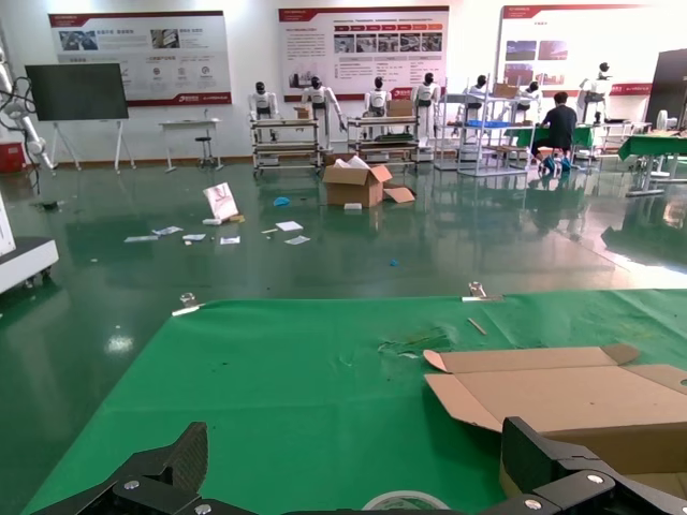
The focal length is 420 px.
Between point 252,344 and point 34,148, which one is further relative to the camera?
point 34,148

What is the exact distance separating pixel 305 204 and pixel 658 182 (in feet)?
13.391

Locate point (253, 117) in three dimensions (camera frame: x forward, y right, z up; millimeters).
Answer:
(5338, -1101, 1752)

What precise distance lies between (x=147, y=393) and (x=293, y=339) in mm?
226

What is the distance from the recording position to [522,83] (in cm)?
570.2

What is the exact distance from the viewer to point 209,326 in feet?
2.406

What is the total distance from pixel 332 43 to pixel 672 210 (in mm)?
4409

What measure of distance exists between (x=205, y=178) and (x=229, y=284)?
10.553 ft

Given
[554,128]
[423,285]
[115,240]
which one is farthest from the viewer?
[554,128]

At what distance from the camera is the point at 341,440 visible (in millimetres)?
481

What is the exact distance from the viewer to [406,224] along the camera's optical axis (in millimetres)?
3675

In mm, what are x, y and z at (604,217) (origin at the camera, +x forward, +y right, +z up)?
(3825, 2422, 350)

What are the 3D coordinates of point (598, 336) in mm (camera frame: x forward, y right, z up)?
(691, 427, -134)

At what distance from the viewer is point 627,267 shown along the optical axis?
2.770 metres

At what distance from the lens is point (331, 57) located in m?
5.699

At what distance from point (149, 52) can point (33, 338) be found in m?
4.708

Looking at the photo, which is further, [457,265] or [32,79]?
[32,79]

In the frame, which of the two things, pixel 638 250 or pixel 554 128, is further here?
pixel 554 128

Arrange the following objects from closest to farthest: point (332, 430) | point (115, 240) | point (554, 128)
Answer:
point (332, 430) < point (115, 240) < point (554, 128)

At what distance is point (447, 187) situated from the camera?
16.180 feet

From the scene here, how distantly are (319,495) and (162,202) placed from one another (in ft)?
14.669

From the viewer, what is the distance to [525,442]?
0.135m

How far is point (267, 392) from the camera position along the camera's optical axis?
1.856 ft
